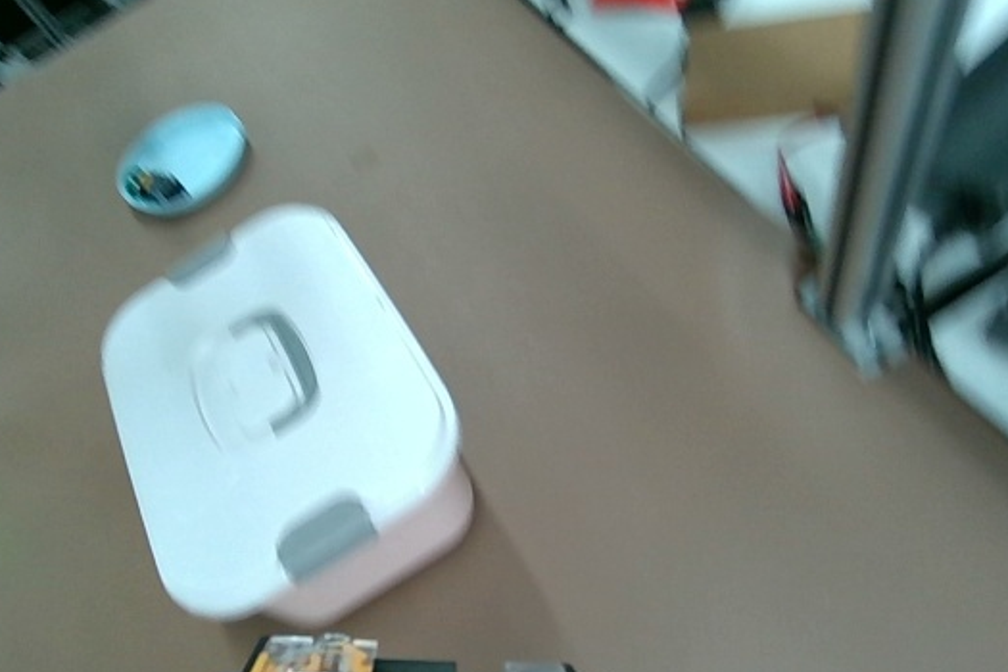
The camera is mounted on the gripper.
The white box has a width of 0.233 m.
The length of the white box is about 0.332 m.
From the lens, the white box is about 0.541 m away.
